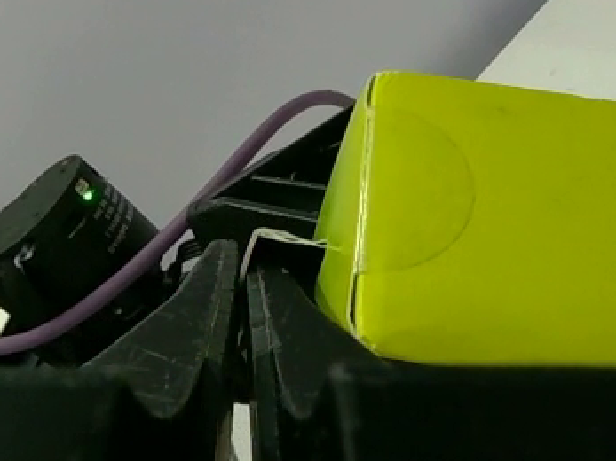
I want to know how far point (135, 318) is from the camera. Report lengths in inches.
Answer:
about 11.3 in
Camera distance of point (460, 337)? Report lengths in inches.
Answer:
about 3.9 in
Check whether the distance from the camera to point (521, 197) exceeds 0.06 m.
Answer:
yes
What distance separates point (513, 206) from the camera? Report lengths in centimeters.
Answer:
about 10.9 cm
